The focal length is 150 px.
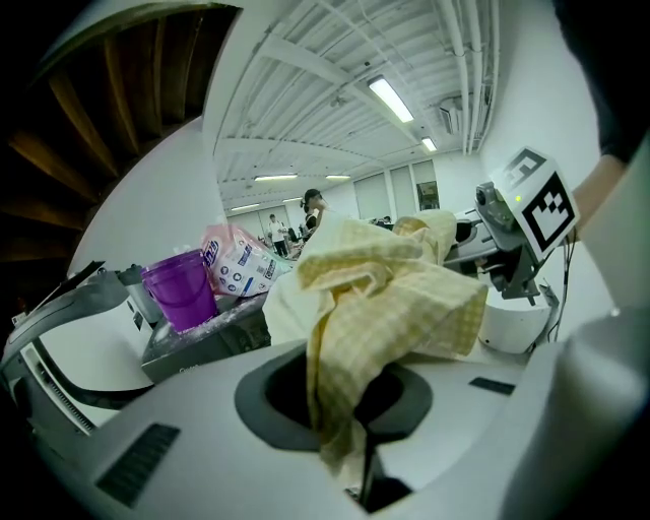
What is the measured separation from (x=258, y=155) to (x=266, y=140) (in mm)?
530

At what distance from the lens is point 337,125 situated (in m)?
2.150

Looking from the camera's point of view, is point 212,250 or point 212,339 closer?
point 212,339

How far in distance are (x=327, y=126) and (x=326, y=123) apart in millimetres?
112

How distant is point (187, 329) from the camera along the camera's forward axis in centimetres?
27.4

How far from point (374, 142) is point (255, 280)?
412.8 centimetres

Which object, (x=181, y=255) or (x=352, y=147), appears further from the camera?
(x=352, y=147)

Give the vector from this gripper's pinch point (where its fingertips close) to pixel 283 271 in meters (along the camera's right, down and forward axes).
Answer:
(-0.130, -0.023, 0.342)

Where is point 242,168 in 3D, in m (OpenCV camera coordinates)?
(-1.814, -2.075, 2.837)

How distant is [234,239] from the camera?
38.0 centimetres

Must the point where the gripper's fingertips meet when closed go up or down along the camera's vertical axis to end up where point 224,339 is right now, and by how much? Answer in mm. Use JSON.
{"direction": "down", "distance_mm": 112}

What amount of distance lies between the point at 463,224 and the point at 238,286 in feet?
1.550

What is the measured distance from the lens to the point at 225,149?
1829 mm

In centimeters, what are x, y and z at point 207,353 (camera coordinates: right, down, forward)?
(-24.1, 19.1, 24.2)

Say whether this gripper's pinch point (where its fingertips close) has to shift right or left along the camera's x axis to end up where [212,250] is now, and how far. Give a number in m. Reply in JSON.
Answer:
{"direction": "left", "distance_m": 0.302}

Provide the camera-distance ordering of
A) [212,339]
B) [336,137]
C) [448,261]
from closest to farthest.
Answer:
[448,261] < [212,339] < [336,137]

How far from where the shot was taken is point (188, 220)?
3.962 feet

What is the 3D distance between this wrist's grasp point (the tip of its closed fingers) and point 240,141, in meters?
2.956

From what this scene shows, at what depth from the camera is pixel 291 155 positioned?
2949 mm

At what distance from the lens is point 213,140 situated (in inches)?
53.32

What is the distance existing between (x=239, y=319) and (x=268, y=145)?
3.083m

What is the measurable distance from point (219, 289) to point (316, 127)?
2.953m

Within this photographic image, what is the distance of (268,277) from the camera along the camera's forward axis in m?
0.402

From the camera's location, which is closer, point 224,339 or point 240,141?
point 224,339

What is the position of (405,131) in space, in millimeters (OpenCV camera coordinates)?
(1578, -2527, 2219)

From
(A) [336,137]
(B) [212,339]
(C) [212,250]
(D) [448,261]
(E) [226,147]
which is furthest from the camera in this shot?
(A) [336,137]

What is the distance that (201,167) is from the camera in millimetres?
1243
